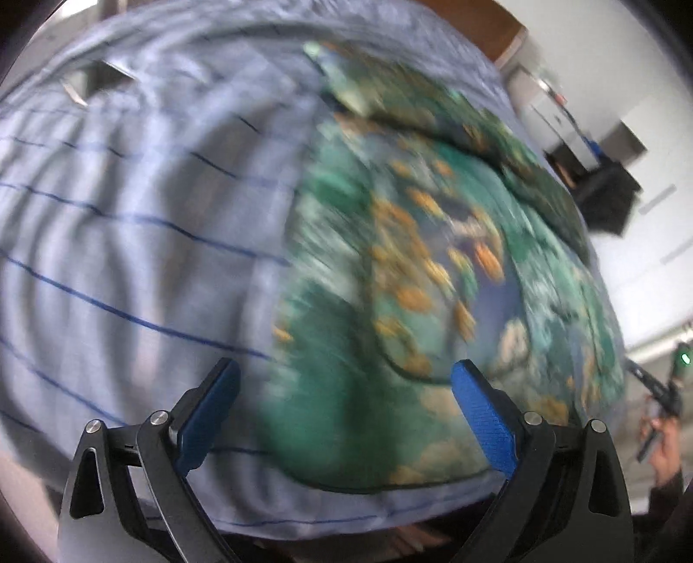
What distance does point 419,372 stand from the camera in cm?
12.1

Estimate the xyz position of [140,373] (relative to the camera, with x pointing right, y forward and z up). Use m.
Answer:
(-0.085, 0.084, -0.036)

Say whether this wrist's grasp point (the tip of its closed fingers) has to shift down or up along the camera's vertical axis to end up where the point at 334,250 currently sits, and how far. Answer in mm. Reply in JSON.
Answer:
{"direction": "up", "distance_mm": 53}

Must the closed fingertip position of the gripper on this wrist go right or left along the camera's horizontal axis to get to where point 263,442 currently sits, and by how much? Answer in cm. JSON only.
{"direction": "left", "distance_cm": 3.2}

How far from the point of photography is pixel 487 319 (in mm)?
155

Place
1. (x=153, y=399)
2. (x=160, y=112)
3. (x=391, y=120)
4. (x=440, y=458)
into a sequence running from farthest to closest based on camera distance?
(x=391, y=120) > (x=160, y=112) > (x=440, y=458) > (x=153, y=399)

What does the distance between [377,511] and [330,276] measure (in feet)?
0.38

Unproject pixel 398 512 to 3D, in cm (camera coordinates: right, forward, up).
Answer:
(2.6, 9.2, -10.7)

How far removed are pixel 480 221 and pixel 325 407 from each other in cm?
19.9

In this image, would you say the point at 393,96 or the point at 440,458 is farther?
the point at 393,96

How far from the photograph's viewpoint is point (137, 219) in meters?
0.10

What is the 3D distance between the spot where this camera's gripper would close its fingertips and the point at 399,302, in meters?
0.04

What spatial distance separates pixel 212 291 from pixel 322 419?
7.3cm

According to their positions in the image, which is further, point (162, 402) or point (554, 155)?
point (554, 155)

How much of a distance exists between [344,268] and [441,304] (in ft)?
0.19

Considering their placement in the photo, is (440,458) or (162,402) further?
(440,458)

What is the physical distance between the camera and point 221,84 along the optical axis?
0.553ft

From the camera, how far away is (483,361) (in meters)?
0.14

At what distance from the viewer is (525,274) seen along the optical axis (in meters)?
0.21

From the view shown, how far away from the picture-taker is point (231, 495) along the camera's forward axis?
2.91 inches

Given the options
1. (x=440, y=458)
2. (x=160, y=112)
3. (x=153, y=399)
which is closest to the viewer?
(x=153, y=399)

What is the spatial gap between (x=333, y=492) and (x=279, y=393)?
0.05 meters

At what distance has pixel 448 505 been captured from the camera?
0.10 metres

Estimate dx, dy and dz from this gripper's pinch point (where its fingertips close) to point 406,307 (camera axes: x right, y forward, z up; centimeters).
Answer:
(3.2, 0.3, 2.5)

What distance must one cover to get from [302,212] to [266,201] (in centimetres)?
2.2

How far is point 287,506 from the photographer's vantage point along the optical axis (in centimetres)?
7.8

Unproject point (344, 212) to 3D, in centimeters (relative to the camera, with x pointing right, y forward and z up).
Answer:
(0.0, 15.0, 4.3)
